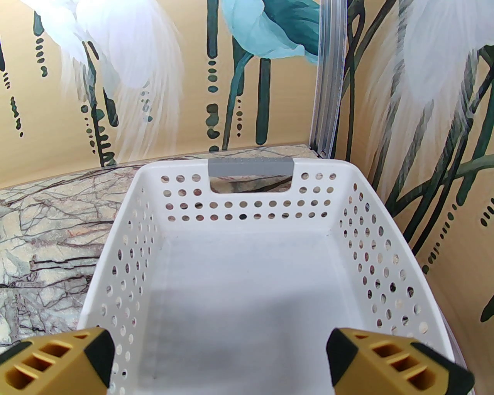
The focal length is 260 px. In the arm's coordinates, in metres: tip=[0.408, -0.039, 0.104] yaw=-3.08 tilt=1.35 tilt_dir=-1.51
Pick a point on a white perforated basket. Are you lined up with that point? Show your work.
White perforated basket: pixel (127, 208)
Spot straight below the gripper: (229, 375)
Gap right in the image ≈ -0.075 m
Gap up in the image ≈ 0.103 m
Image right, in the arm's axes = (cos(yaw), sin(yaw)) = (cos(-3.08), sin(-3.08)) = (-0.998, -0.062)
Image up, in the arm's axes = (-sin(yaw), cos(yaw)) = (0.062, -0.998)
Move = gap right × image right + gap up × image up = -0.075 × (-0.998, -0.062) + 0.103 × (0.062, -0.998) = (0.081, -0.098) m
Target = tip + move = (0.408, -0.039) + (0.081, -0.098) = (0.489, -0.137) m
Length of the move = √(0.081² + (-0.098)²) = 0.127 m
Lined up (within 0.02 m)? 0.127 ≥ 0.02, so no
